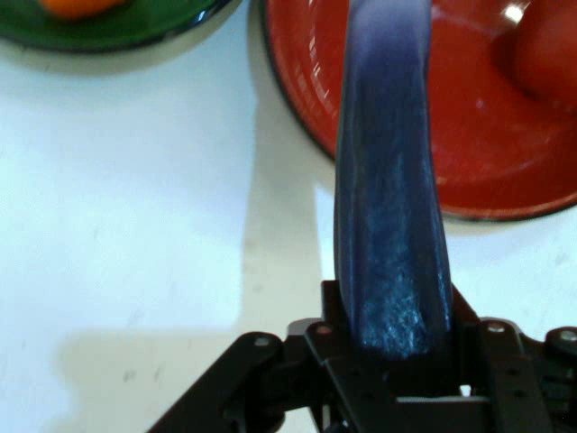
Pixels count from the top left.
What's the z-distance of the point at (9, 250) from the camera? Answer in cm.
31.3 centimetres

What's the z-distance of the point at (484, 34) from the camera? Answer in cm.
34.4 centimetres

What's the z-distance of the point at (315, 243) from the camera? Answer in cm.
32.6 centimetres

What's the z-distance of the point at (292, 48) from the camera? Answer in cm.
31.6 centimetres

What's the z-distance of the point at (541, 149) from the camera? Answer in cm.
33.4 centimetres

